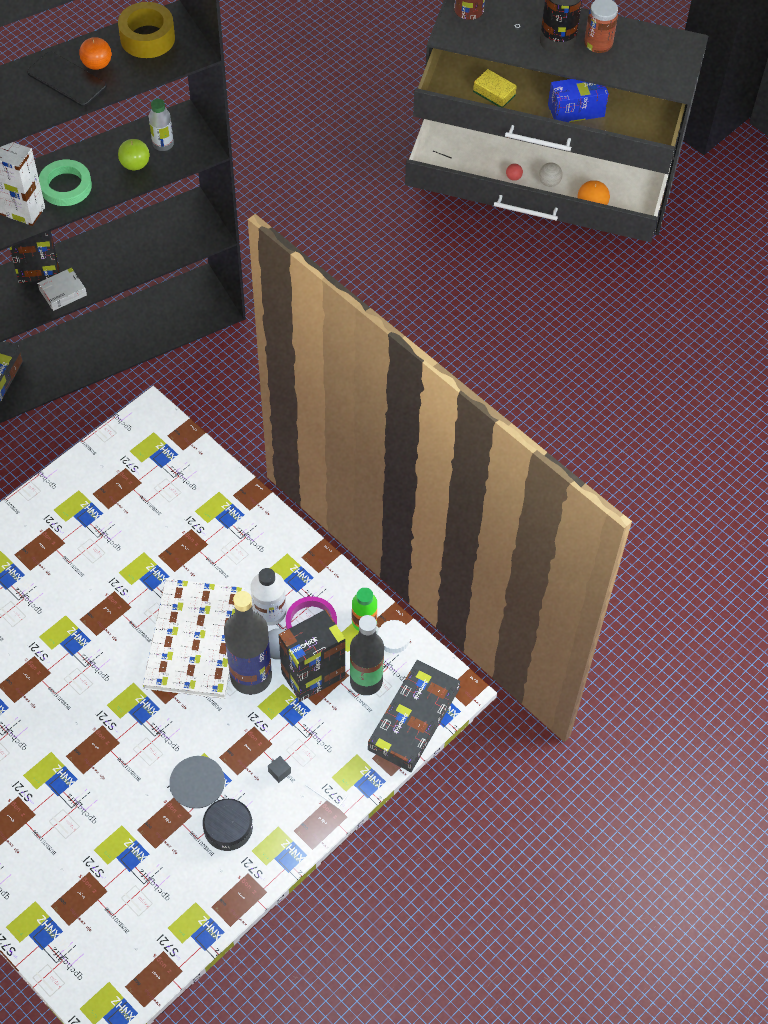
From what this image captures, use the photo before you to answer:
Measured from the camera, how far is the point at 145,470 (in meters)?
3.325

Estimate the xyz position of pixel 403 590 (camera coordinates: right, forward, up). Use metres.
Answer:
(0.045, 3.933, -0.180)

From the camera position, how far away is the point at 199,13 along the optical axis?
3584 mm

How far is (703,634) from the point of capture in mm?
3934

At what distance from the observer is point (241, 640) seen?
2.916 m

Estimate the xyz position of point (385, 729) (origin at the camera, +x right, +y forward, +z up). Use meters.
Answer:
(0.003, 3.014, -0.383)

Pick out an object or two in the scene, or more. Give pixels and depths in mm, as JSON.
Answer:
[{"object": "coaster", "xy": [197, 782], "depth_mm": 2997}, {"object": "bottle", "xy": [363, 606], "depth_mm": 3085}]

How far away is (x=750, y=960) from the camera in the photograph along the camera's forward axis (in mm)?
3553

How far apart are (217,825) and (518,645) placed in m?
0.949

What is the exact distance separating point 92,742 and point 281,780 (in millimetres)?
344

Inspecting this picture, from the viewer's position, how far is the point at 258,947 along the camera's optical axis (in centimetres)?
354.7

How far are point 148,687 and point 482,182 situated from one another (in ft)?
5.757

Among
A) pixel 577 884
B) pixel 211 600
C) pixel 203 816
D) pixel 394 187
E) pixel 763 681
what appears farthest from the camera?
pixel 394 187

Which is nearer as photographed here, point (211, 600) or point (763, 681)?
point (211, 600)

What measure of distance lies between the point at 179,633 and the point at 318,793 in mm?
398

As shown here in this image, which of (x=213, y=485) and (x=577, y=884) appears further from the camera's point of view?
(x=577, y=884)

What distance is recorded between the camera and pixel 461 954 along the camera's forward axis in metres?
3.548

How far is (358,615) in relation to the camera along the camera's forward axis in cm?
310.4
